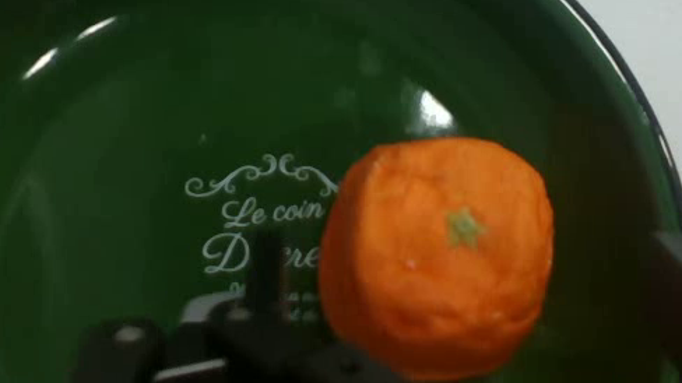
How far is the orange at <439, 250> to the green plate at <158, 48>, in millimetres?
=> 114 millimetres or so.
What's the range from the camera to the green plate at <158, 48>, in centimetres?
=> It's roughly 26.1 centimetres from the lens.
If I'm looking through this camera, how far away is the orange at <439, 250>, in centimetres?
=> Estimated at 19.4 centimetres.
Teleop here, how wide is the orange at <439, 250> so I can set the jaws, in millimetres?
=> Around 60 millimetres across.
